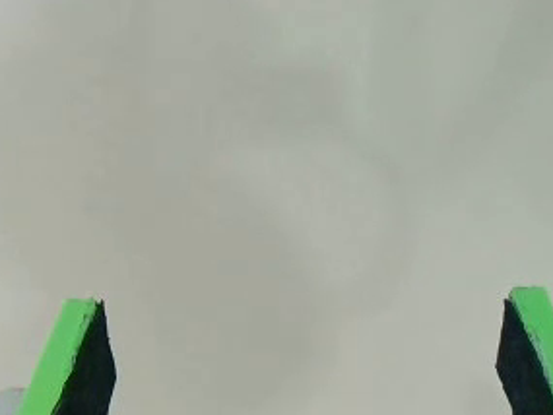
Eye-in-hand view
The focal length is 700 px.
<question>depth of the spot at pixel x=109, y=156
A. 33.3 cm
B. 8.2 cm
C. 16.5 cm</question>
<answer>A</answer>
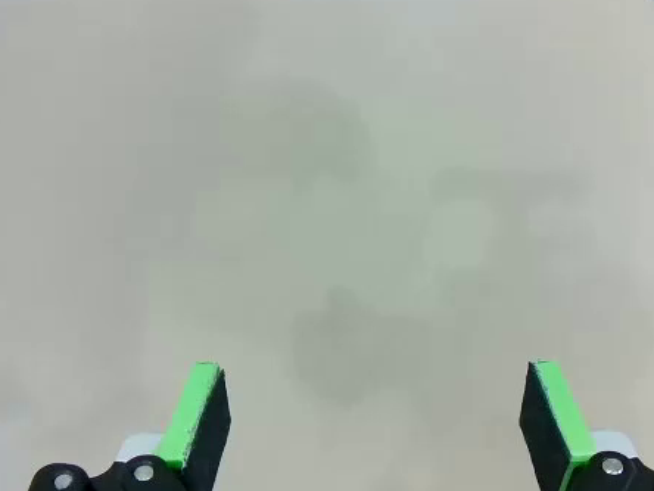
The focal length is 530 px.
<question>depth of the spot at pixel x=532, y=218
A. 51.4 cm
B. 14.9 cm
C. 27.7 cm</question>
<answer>C</answer>
